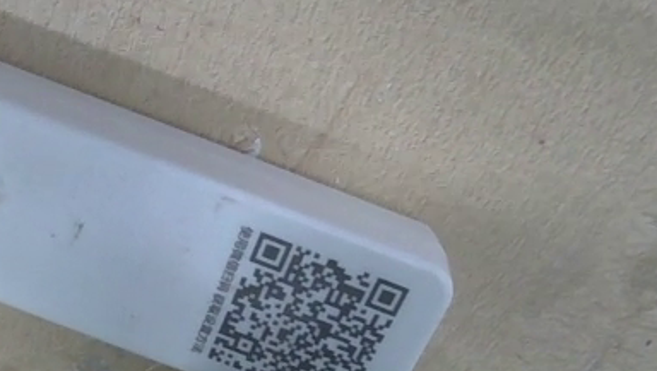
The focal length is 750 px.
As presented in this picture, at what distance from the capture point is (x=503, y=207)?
0.136m

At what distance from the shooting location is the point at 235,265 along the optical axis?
0.382 ft

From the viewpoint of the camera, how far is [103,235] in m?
0.115

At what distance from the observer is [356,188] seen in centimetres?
13.5

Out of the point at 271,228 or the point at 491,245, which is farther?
the point at 491,245

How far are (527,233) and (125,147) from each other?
73 millimetres

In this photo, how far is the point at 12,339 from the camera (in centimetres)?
14.6

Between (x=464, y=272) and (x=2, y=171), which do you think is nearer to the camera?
(x=2, y=171)

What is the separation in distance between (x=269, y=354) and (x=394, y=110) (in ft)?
0.152

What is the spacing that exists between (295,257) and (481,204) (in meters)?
0.039

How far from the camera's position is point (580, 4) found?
0.412 feet

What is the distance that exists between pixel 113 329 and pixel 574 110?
0.085 m

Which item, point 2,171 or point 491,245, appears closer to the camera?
point 2,171

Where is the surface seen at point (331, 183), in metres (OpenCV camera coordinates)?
(0.000, 0.000, 0.135)

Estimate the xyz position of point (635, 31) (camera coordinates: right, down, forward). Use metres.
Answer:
(0.047, -0.024, 0.127)

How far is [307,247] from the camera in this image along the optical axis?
115 mm

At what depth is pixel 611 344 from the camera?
0.478 ft

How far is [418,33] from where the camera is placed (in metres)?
0.127

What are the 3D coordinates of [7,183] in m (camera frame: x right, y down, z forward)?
(-0.051, 0.000, 0.112)
